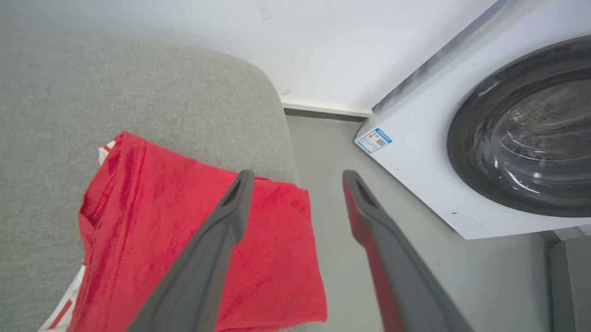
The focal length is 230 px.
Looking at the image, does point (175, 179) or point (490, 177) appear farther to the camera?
point (490, 177)

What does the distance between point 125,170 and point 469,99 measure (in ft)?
2.05

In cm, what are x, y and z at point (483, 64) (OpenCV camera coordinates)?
(38.2, -19.5, 44.1)

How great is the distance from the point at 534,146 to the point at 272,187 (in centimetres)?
64.0

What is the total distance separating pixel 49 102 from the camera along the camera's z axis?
0.20 m

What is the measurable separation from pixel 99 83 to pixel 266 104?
19.7cm

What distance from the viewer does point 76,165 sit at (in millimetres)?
192

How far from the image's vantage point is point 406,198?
2.610 feet

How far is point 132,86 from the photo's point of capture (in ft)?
0.83

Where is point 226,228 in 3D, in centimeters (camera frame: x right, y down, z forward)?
(-2.3, 2.3, 7.7)

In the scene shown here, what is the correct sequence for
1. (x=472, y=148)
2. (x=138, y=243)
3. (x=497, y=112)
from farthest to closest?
(x=472, y=148) → (x=497, y=112) → (x=138, y=243)

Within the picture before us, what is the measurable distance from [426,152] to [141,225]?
0.69 metres

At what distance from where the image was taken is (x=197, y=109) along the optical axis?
27.6 cm

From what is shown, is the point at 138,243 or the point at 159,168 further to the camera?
the point at 159,168

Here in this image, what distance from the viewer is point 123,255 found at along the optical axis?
15.1 centimetres

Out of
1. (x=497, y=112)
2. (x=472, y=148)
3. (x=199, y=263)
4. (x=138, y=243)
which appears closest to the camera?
(x=199, y=263)

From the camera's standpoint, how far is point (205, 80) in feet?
1.00

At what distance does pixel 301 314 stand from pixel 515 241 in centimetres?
112.4

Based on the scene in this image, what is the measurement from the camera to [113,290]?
141mm

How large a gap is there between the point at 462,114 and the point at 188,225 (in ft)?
1.97

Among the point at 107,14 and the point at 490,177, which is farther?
the point at 490,177

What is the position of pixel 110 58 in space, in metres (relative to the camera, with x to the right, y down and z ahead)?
(-0.216, -0.121, 0.259)

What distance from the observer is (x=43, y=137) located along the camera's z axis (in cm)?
19.0
